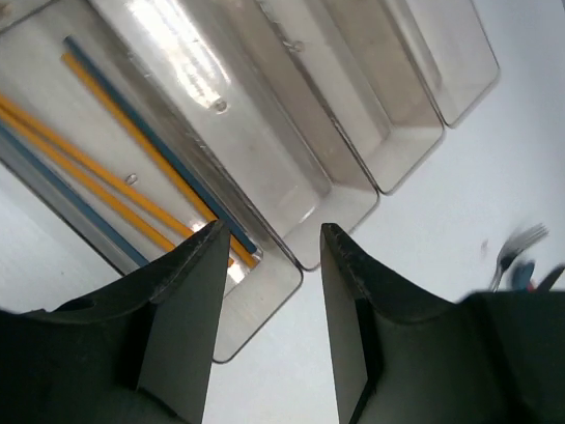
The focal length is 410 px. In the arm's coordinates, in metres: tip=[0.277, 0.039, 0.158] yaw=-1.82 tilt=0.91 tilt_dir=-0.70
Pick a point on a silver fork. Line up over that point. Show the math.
Silver fork: at (519, 242)
Going straight down, the gripper lands at: (174, 190)
Error right in the image ~ 0.392 m
Error up in the image ~ -0.079 m
Image right, in the arm's axes = (cos(yaw), sin(yaw)) = (cos(-1.82), sin(-1.82)) = (-0.247, -0.969)
Image up, in the arm's axes = (-sin(yaw), cos(yaw)) = (0.969, -0.247)
Move = error right * image right + error up * image up = 0.392 * (-0.247, -0.969) + (-0.079) * (0.969, -0.247) = (-0.173, -0.360) m
New position = tip + move = (0.277, 0.039) + (-0.173, -0.360) = (0.104, -0.321) m
Distance to move = sqrt((-0.173)**2 + (-0.360)**2) = 0.399 m
Already lined up (within 0.02 m)? 0.399 >= 0.02, so no
